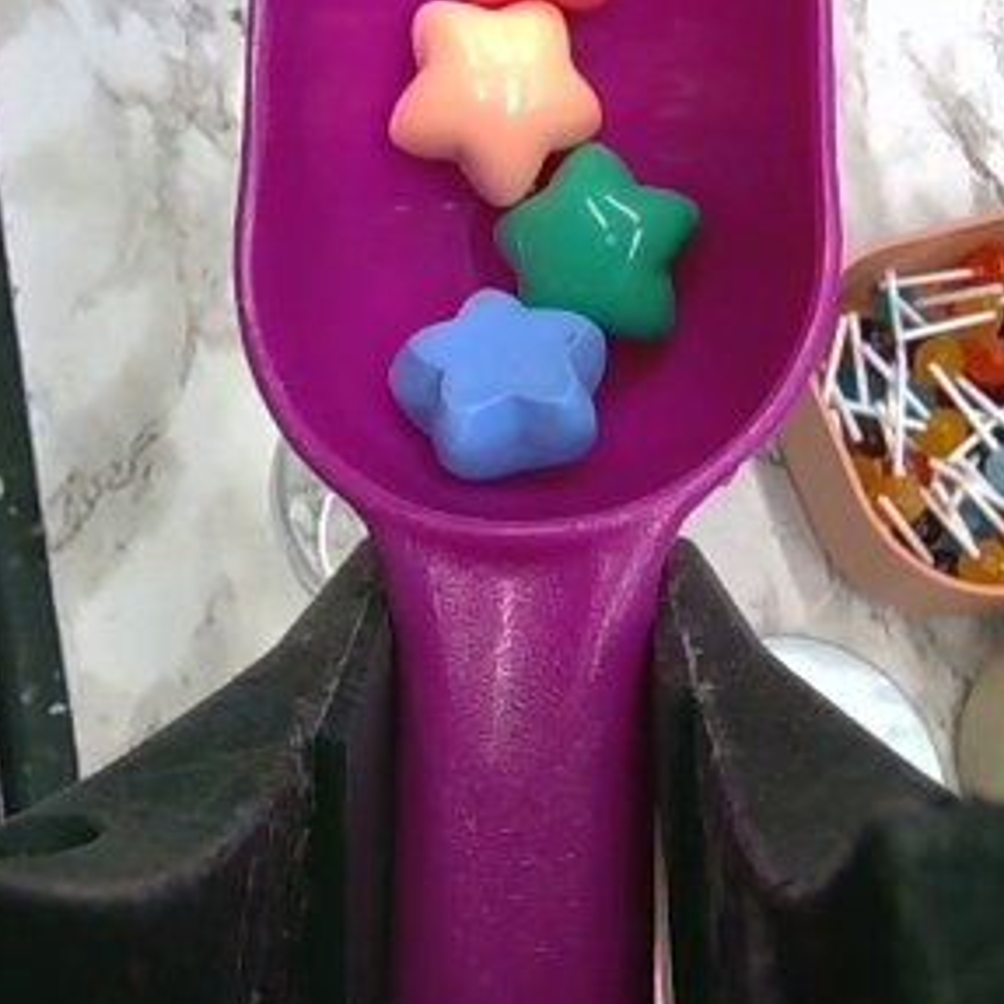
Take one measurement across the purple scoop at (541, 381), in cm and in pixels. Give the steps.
Real size ≈ 4.9 cm
Endpoints: (260, 381), (802, 381)
Size in the image = 802 − 260 = 542 px
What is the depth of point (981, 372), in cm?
38.8
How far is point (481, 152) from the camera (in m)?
0.150
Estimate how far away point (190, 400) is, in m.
0.367
